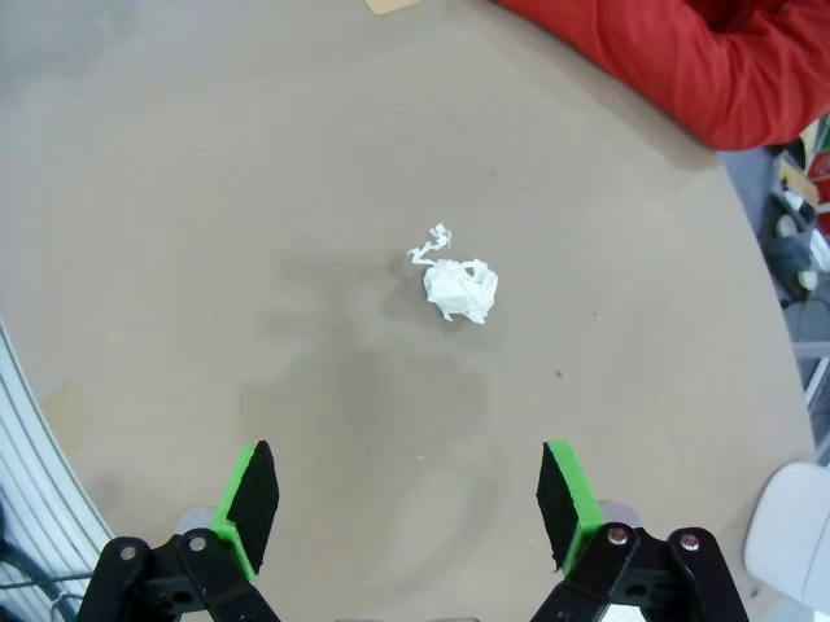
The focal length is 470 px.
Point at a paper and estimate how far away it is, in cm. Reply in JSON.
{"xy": [459, 288], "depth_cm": 28.2}
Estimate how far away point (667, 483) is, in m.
0.34
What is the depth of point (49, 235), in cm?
26.2
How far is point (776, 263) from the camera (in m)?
1.41
